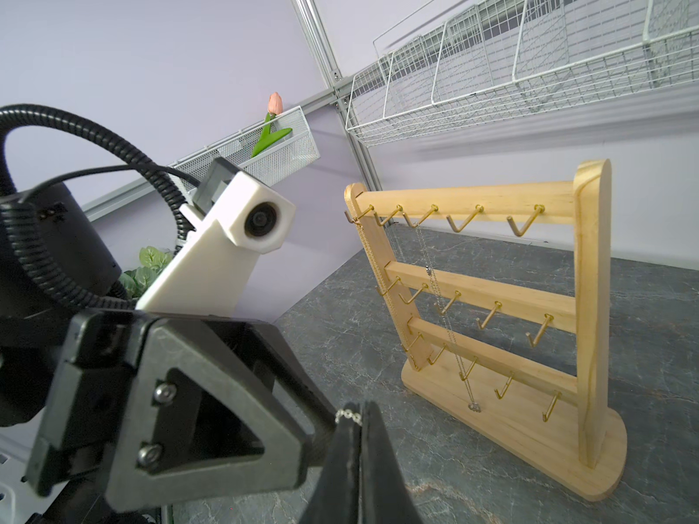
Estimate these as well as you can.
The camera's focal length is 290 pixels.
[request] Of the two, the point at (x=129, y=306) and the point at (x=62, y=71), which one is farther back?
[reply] The point at (x=62, y=71) is the farther one.
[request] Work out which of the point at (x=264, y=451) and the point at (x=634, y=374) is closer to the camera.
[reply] Should be the point at (x=264, y=451).
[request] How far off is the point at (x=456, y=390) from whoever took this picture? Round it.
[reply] Depth: 38 centimetres.
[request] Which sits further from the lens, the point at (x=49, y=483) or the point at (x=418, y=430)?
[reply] I'd go with the point at (x=418, y=430).
